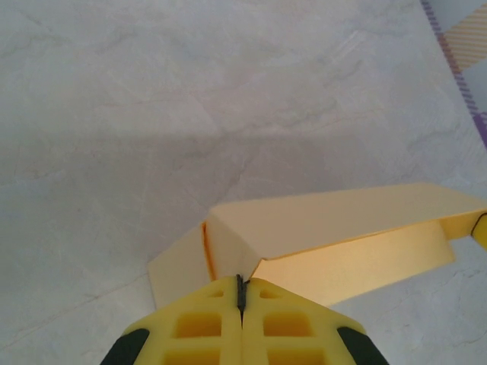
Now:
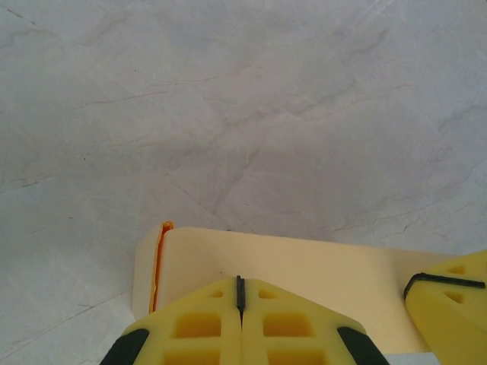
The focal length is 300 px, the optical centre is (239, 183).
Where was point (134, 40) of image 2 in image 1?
[142, 52]
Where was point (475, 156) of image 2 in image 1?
[438, 174]
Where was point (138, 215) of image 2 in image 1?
[143, 211]
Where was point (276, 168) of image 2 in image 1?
[269, 174]
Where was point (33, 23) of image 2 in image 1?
[50, 30]
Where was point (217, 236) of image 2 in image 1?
[240, 207]
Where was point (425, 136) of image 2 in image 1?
[397, 154]
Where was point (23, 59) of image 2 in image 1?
[39, 61]
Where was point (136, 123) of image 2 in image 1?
[143, 126]
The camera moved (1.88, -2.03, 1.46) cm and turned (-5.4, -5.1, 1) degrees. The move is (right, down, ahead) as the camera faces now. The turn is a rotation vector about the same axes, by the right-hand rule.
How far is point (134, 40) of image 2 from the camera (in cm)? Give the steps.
In image 1: (142, 52)
Lens distortion: small
Without the rotation = (142, 52) rotated by (5.4, 5.1, -1) degrees = (164, 22)
Parallax in x = 164 - 134 = 30 px
Pixels from centre = 164 - 239 = -75 px
Depth = (focal length × move right - pixels from centre × move ahead) / parallax = (300 × 1.88 - (-75) × 1.46) / 30 = (564 - (-109.5)) / 30 = 673.5 / 30 = 22.4 cm
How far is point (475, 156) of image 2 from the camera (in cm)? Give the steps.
In image 1: (438, 174)
Lens distortion: small
Without the rotation = (438, 174) rotated by (5.4, 5.1, -1) degrees = (480, 140)
Parallax in y = 140 - 156 = -16 px
Pixels from centre = 140 - 183 = -43 px
Depth = (focal length × move down - pixels from centre × move ahead) / parallax = (300 × (-2.03) - (-43) × 1.46) / (-16) = (-609 - (-62.78)) / (-16) = -546.22 / (-16) = 34.1 cm
